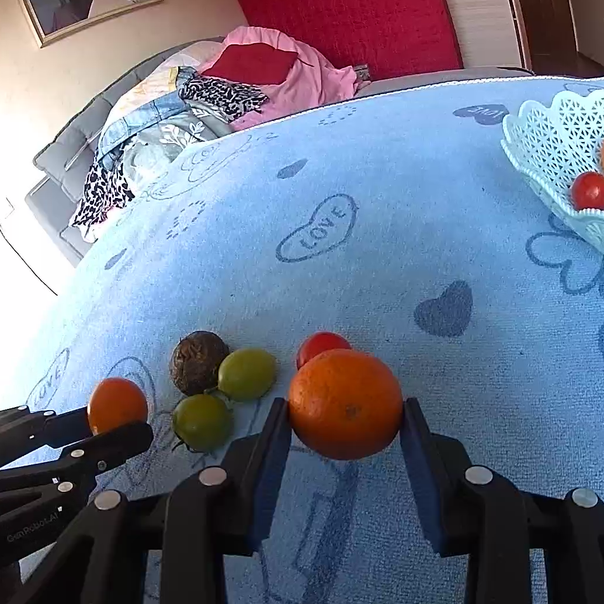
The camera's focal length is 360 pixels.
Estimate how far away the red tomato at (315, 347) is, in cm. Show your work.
Actual size ≈ 2.4 cm
Endpoints: (296, 355), (342, 337)
Apparent size = √((342 - 296)² + (355 - 337)²) = 49 px
Distance from the camera = focal length × actual size / apparent size = 360 × 2.4 / 49 = 17.6 cm
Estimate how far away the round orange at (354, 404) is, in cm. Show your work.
Actual size ≈ 3.7 cm
Endpoints: (289, 404), (402, 404)
Apparent size = 402 - 289 = 113 px
Distance from the camera = focal length × actual size / apparent size = 360 × 3.7 / 113 = 11.8 cm
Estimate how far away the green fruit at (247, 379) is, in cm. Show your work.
Actual size ≈ 2.7 cm
Endpoints: (247, 348), (247, 400)
Apparent size = 400 - 348 = 52 px
Distance from the camera = focal length × actual size / apparent size = 360 × 2.7 / 52 = 18.7 cm
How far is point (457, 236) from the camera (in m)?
0.214
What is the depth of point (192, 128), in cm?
97.4
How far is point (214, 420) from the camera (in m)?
0.164
